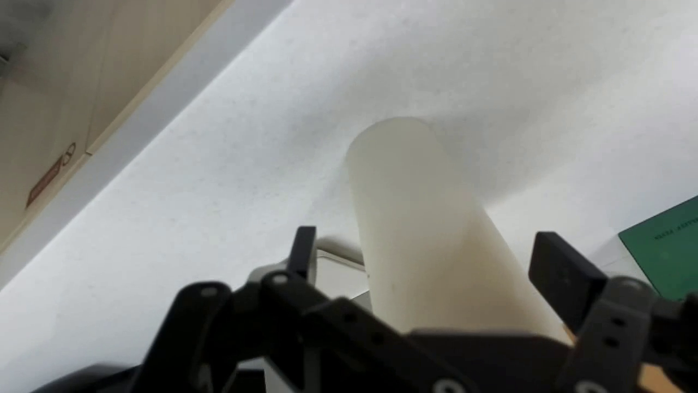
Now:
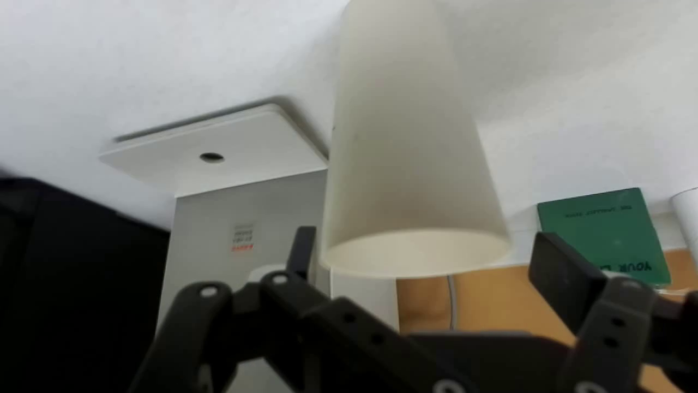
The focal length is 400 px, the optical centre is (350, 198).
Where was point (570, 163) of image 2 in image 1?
[632, 189]
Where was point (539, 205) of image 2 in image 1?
[620, 234]
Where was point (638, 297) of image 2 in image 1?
on the gripper
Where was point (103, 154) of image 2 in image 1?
hidden
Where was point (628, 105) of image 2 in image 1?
[663, 125]
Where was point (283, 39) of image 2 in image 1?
[304, 200]
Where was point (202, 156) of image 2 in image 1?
hidden
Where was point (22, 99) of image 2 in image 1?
[115, 313]
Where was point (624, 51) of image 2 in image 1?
[628, 89]
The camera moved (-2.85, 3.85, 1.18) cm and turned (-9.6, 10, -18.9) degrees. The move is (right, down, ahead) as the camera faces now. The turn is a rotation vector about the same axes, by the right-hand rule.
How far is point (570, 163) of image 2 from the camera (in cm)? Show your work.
Same point in image 1: (632, 189)
Lens distortion: small
Corrected for the turn = (632, 189) rotated by (9.6, -10, 18.9) degrees = (539, 199)
Parallax in y = 199 - 163 = 36 px
Pixels from centre = 199 - 198 = 1 px
Depth = (focal length × move down - pixels from centre × move ahead) / parallax = (400 × 3.85 - 1 × 1.18) / 36 = (1540 - 1.18) / 36 = 1538.82 / 36 = 42.7 cm
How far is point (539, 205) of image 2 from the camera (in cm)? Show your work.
Same point in image 1: (620, 234)
Lens distortion: small
Corrected for the turn = (620, 234) rotated by (9.6, -10, 18.9) degrees = (513, 234)
Parallax in y = 234 - 205 = 29 px
Pixels from centre = 234 - 198 = 36 px
Depth = (focal length × move down - pixels from centre × move ahead) / parallax = (400 × 3.85 - 36 × 1.18) / 29 = (1540 - 42.48) / 29 = 1497.52 / 29 = 51.6 cm
